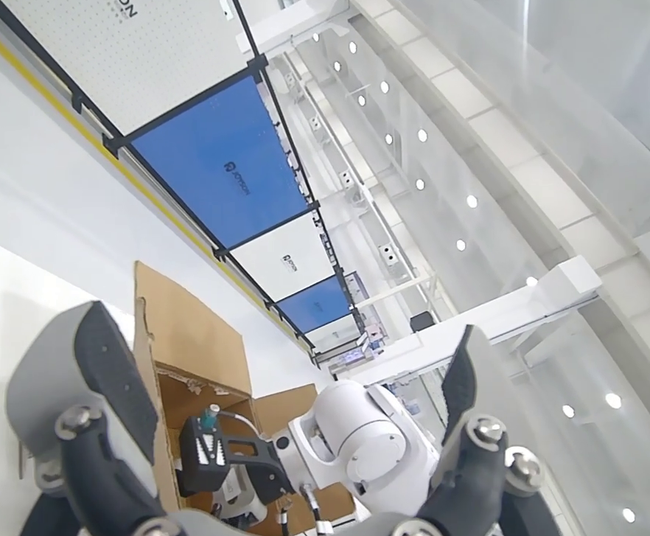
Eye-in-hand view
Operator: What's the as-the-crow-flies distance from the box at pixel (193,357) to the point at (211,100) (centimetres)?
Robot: 230.1 cm
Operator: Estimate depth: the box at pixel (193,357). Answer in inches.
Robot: 17.6 in
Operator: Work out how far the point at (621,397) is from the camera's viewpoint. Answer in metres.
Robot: 4.821 m
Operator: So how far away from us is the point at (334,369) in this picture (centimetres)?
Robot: 634.3 cm
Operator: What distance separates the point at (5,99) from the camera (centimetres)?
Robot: 150.4 cm
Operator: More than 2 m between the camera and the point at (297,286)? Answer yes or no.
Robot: Yes
